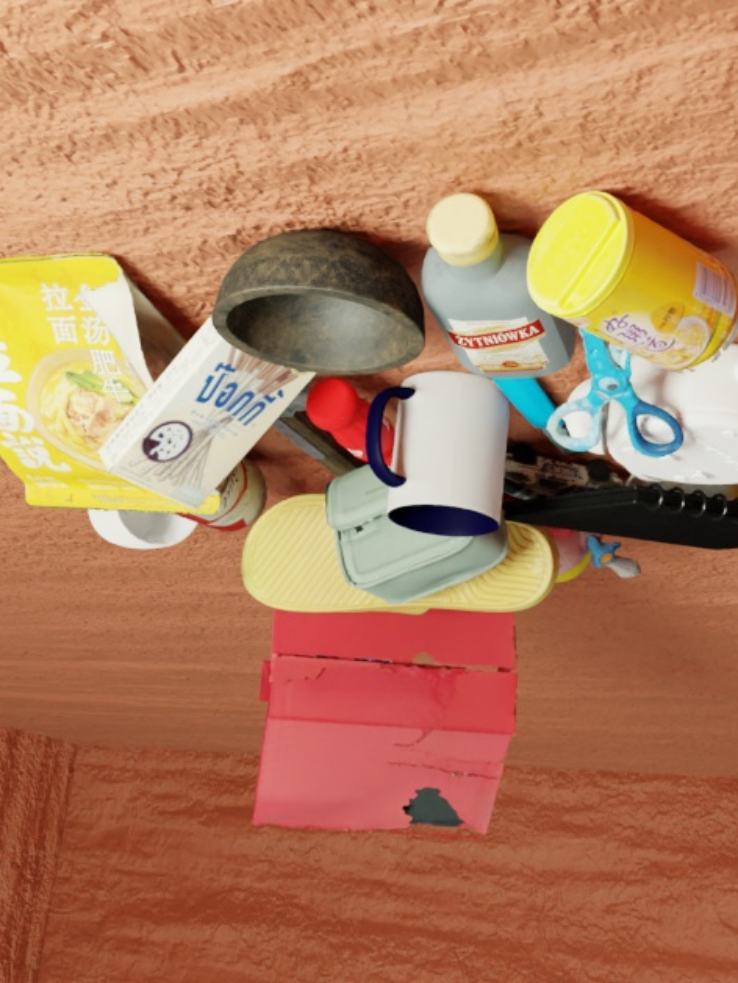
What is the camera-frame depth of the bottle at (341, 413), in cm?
101.8
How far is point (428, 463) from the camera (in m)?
0.959
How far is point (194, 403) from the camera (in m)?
0.908
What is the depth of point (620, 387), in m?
0.847
